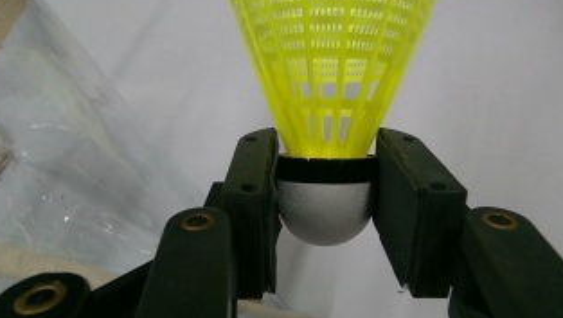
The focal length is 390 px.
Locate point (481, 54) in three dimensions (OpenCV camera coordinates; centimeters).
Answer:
(11.3, -5.9, 21.5)

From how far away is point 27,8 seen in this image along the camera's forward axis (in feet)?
1.148

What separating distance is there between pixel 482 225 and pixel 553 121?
157 millimetres

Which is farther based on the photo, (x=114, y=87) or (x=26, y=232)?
(x=114, y=87)

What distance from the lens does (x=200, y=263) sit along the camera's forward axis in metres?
0.063

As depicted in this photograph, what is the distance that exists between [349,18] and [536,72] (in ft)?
0.561

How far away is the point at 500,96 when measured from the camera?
0.201 metres

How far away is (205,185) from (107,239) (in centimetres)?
6.4

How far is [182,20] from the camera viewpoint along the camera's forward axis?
0.955ft

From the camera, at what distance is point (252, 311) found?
14.9 cm

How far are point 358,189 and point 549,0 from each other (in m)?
0.209

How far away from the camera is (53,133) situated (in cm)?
27.2

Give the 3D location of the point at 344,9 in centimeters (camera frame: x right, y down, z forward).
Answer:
(1.3, -3.2, 8.2)

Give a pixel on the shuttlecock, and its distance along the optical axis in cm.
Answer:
(333, 81), 8.9 cm

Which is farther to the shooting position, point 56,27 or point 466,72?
point 56,27

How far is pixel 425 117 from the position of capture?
8.13 inches

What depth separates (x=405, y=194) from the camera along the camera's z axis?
0.268 feet

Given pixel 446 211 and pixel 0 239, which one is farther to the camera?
pixel 0 239
